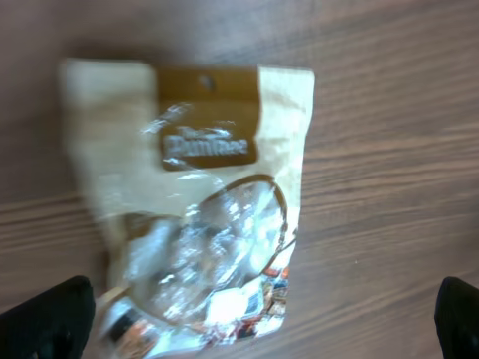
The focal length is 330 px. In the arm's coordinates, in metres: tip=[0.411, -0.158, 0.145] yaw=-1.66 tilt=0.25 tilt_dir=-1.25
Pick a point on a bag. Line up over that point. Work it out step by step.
Bag: at (186, 134)
Spot straight below the gripper: (215, 166)
Gap right in the picture ~ -0.017 m
Gap up in the picture ~ 0.022 m
Picture right, in the arm's axes = (cos(yaw), sin(yaw)) = (cos(-1.66), sin(-1.66)) = (-0.089, -0.996)
Picture up, in the arm's axes = (-sin(yaw), cos(yaw)) = (0.996, -0.089)
Move = gap right * picture right + gap up * picture up = -0.017 * (-0.089, -0.996) + 0.022 * (0.996, -0.089) = (0.023, 0.015) m
Target = tip + move = (0.411, -0.158) + (0.023, 0.015) = (0.434, -0.143) m
Length of the move = sqrt(0.023**2 + 0.015**2) = 0.027 m
Lined up before moving (within 0.02 m)? 0.027 >= 0.02, so no
